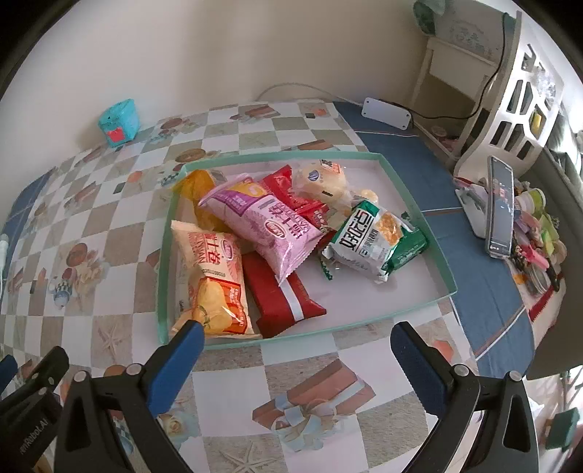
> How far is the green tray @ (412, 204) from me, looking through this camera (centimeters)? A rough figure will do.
Measured from the camera, the green tray @ (412, 204) is 26 centimeters away.
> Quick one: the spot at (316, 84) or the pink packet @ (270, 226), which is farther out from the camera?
Of the pink packet @ (270, 226) and the spot at (316, 84), the more remote from the camera is the spot at (316, 84).
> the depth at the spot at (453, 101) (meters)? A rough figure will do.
Measured from the camera, the spot at (453, 101) is 0.45 meters away.
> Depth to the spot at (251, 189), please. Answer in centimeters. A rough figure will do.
Measured from the camera, the spot at (251, 189) is 18 centimeters away.
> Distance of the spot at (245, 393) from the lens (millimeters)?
The spot at (245, 393) appears at a camera distance of 160 millimeters.
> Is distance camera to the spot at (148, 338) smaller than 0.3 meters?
yes
